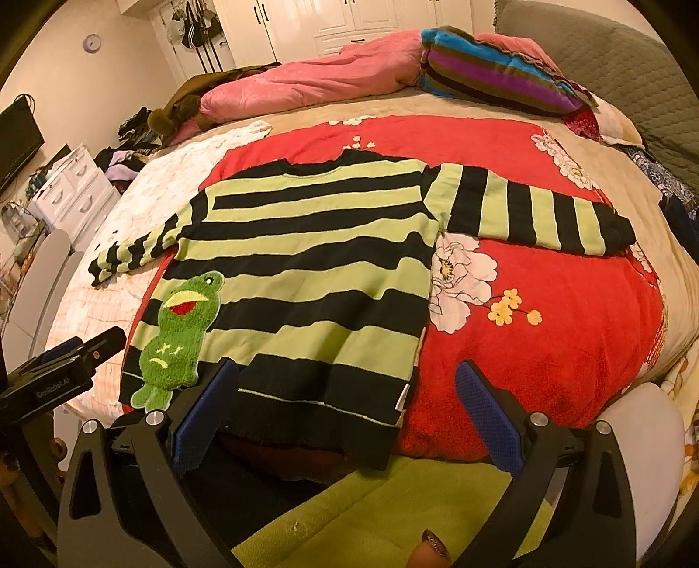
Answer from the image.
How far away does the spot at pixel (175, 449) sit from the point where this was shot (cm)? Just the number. 5.9
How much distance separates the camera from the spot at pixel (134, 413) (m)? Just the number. 0.218
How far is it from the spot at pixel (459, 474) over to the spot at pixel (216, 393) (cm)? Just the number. 24.0
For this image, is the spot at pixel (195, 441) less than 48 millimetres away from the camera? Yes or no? No.
